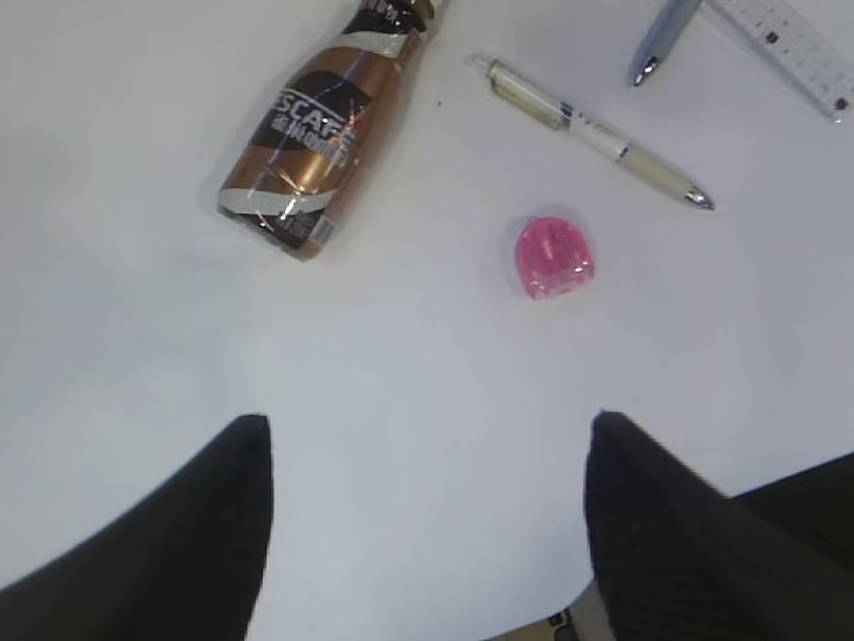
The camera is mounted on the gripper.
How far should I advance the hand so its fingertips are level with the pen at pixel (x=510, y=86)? 28 cm
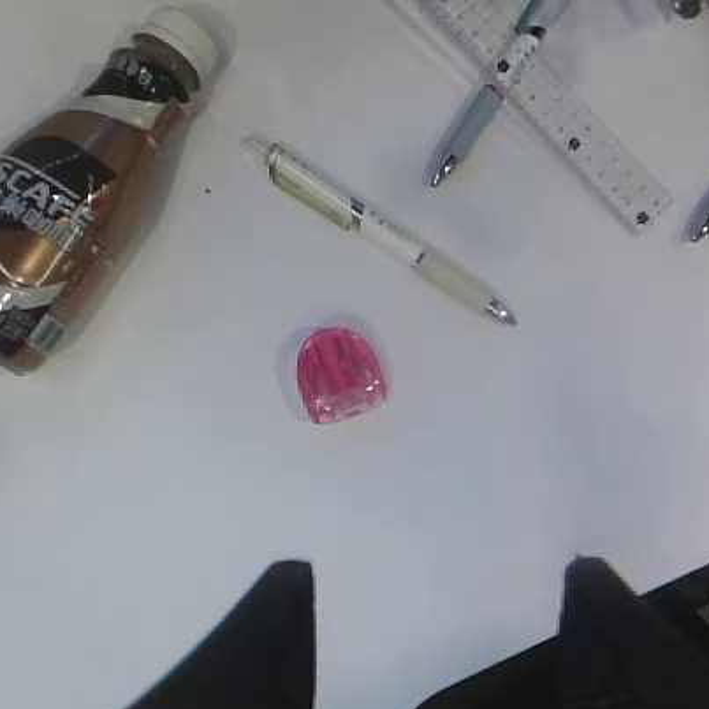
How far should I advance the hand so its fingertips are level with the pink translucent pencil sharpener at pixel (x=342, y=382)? 26 cm
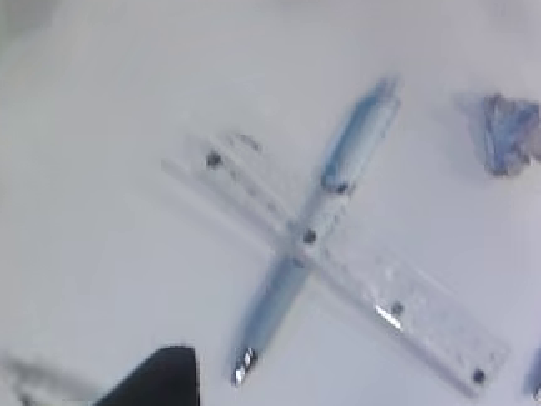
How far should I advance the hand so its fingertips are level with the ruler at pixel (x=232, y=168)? 21 cm
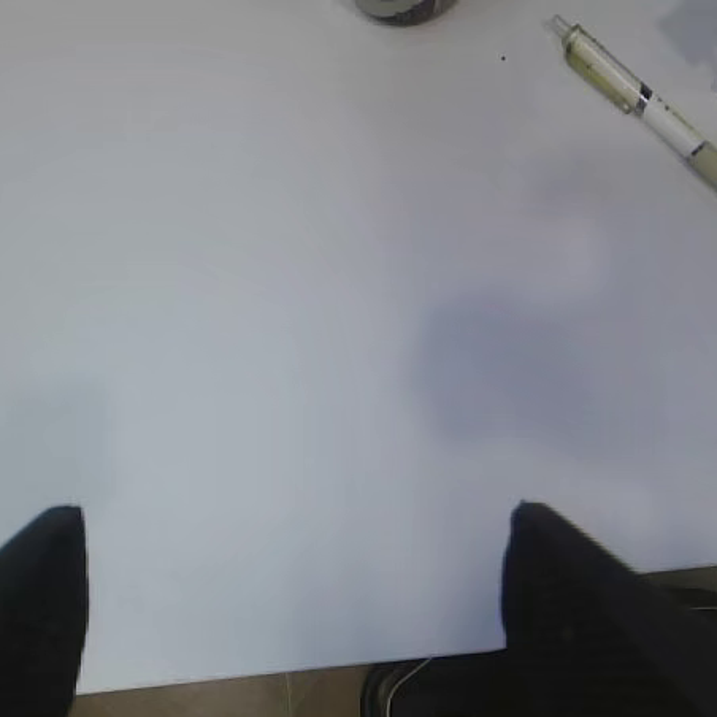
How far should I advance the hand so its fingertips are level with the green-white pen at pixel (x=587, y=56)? 31 cm
